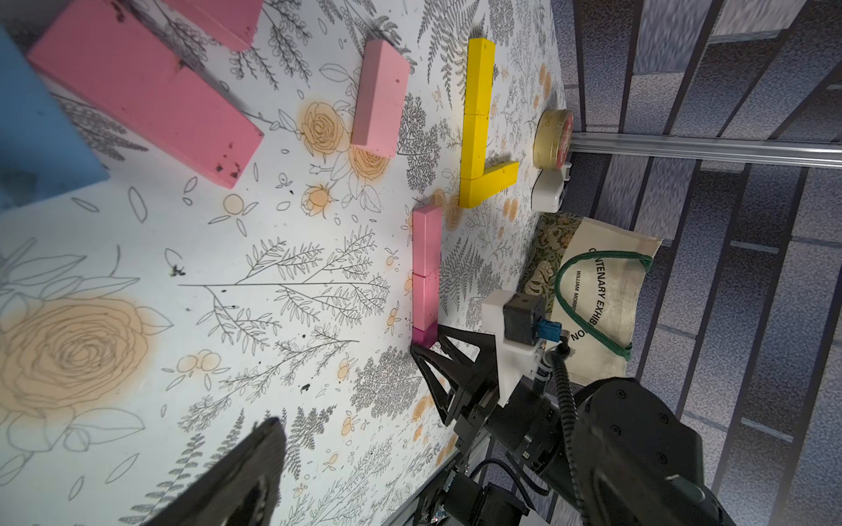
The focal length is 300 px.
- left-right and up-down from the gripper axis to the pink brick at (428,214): right: 3 mm and up: 4 mm
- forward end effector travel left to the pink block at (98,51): 47 mm
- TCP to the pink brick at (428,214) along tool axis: 191 mm
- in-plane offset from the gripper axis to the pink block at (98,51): left: 101 mm and up: 101 mm
